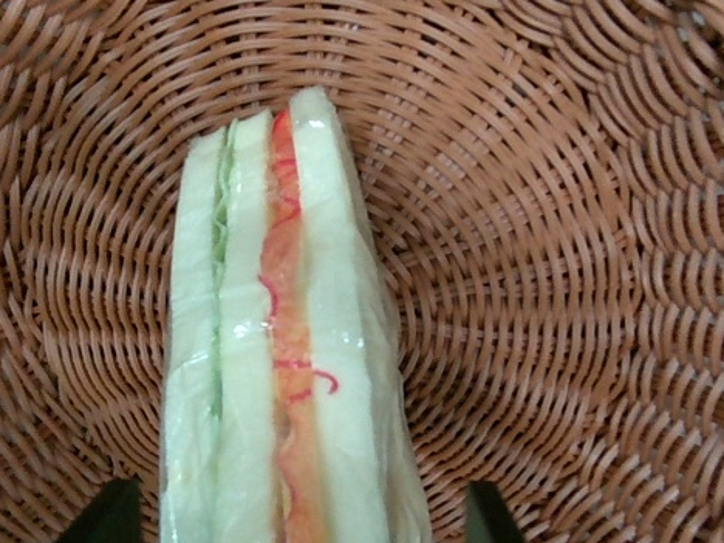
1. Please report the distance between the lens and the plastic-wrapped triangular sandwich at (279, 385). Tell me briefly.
It's roughly 13.1 centimeters from the lens.
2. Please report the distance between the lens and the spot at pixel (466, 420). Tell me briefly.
It's roughly 21.5 centimeters from the lens.
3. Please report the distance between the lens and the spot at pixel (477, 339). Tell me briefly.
It's roughly 20.7 centimeters from the lens.
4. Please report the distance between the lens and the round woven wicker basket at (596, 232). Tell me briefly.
It's roughly 19.5 centimeters from the lens.
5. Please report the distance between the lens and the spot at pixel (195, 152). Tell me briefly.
It's roughly 17.8 centimeters from the lens.
